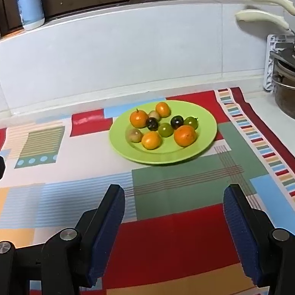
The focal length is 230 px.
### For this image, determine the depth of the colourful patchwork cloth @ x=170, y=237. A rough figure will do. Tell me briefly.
In this image, the depth of the colourful patchwork cloth @ x=170, y=237 is roughly 12 in.

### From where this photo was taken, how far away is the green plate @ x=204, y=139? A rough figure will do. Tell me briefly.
The estimated depth of the green plate @ x=204, y=139 from the camera is 17 in.

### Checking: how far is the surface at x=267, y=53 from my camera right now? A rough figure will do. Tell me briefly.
The surface at x=267, y=53 sits 20 in from the camera.

